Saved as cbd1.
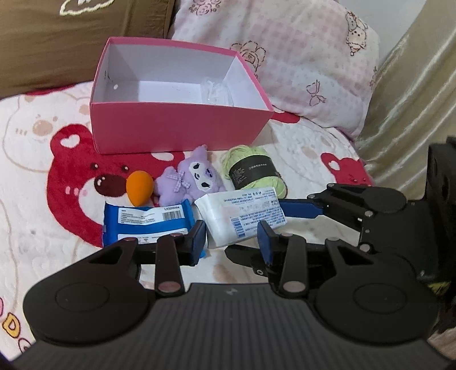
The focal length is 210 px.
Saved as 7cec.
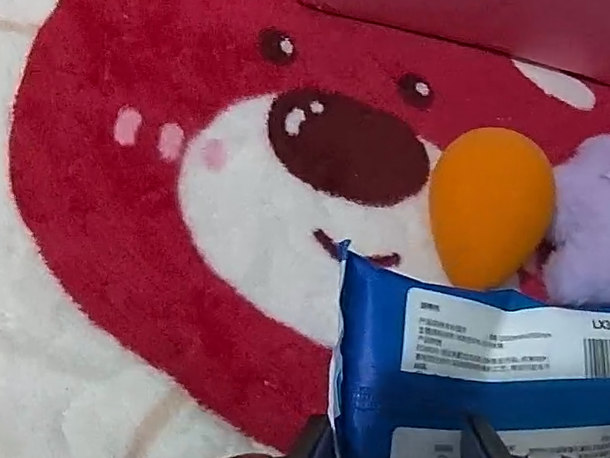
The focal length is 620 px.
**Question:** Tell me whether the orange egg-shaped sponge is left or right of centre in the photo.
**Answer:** right

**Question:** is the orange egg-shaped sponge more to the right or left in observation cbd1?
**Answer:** left

